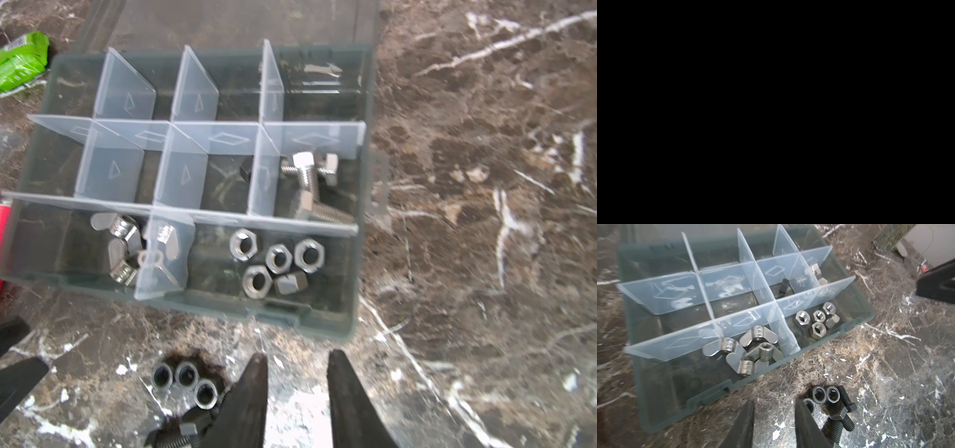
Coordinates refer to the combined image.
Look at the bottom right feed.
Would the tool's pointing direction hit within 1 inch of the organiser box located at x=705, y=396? no
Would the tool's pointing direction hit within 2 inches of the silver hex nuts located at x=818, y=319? no
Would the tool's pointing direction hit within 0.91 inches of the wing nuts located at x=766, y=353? yes
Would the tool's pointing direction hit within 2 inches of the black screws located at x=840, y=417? no
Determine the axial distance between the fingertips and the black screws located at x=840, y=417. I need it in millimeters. 37
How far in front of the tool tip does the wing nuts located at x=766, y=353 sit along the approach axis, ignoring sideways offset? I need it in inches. 2.9
